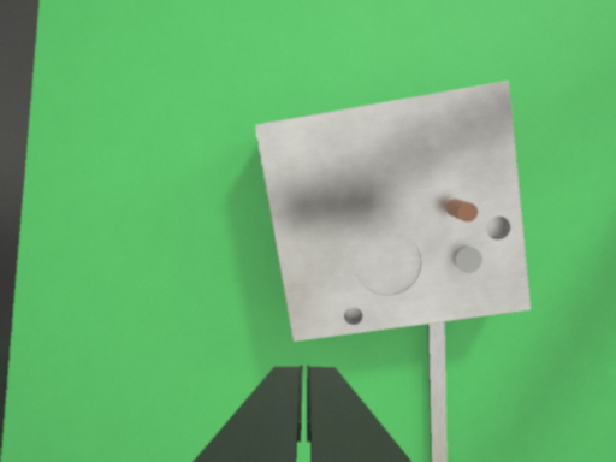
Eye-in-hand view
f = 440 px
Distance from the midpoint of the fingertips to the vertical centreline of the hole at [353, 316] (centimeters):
6
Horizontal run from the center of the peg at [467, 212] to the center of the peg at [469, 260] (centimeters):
4
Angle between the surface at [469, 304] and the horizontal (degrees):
0
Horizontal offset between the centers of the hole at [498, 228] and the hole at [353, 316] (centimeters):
12
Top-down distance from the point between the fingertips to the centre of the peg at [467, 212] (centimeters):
10
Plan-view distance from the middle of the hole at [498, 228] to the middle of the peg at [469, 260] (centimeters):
3
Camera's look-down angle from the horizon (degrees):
81
